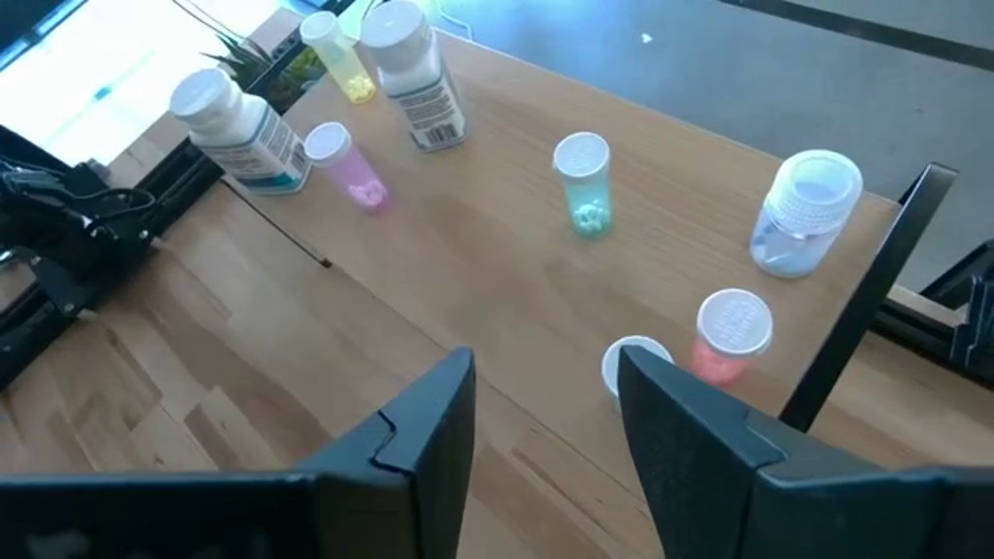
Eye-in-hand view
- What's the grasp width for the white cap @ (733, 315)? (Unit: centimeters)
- 2.6 centimeters
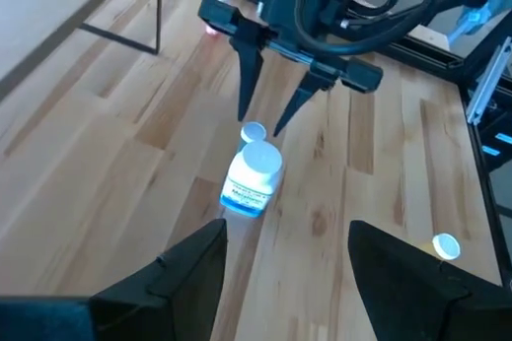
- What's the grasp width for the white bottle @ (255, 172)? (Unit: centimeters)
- 4.8 centimeters
